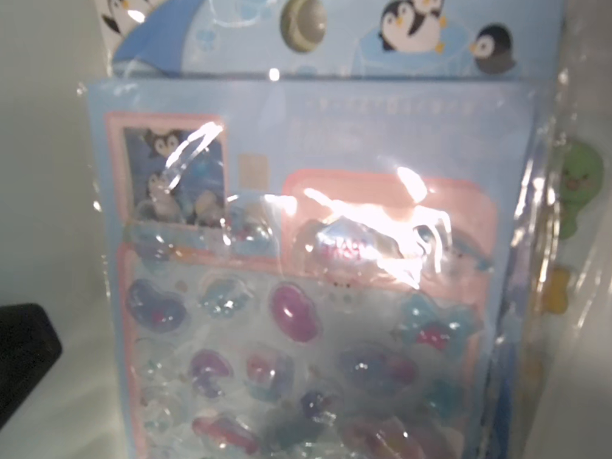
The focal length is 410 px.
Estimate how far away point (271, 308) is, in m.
0.098
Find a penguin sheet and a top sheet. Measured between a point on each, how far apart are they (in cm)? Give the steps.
Penguin sheet: at (371, 8), depth ≈ 7.3 cm
Top sheet: at (310, 352), depth ≈ 10.0 cm
Gap across the image ≈ 6.2 cm
Depth gap = 10.0 - 7.3 = 2.7 cm
Total distance = √(gap across the image² + depth gap²) = √(6.2² + 2.7²) = 6.8 cm
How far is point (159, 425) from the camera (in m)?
0.122
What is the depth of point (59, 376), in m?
0.117
